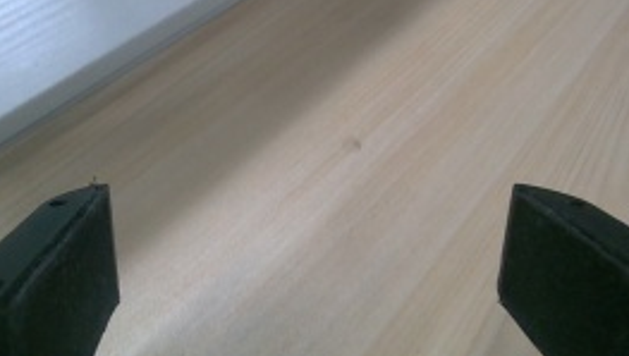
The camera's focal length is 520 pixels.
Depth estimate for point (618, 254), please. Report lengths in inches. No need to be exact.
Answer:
3 in or so.
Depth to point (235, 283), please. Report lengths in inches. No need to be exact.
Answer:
Estimated at 5 in.
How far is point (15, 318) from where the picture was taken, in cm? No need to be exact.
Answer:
The camera is 6 cm from point (15, 318).
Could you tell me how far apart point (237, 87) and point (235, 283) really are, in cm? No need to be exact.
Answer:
approx 7 cm
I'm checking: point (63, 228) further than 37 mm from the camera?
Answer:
yep
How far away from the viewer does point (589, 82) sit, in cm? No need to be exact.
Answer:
22 cm, roughly.
